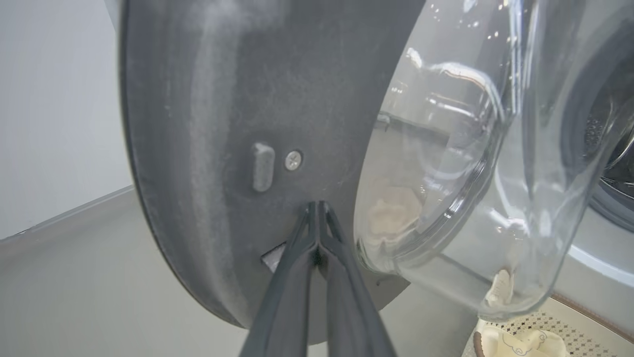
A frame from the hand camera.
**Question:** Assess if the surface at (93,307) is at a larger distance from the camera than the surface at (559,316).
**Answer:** yes

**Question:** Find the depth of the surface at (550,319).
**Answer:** Roughly 427 millimetres from the viewpoint.

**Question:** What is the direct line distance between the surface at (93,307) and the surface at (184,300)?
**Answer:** Approximately 192 millimetres.

